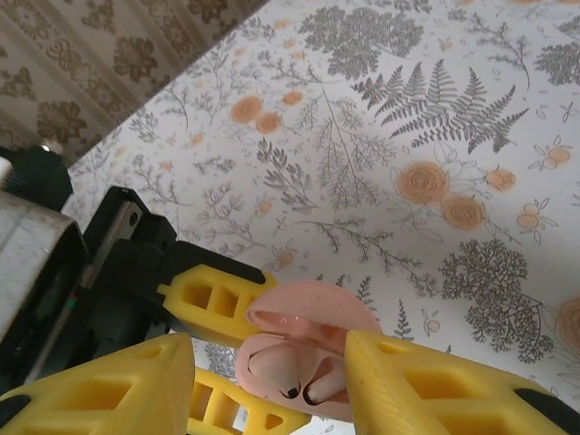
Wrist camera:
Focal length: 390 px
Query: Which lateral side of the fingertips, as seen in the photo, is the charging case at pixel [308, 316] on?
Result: right
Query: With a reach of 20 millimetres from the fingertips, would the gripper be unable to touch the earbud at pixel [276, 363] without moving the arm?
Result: yes
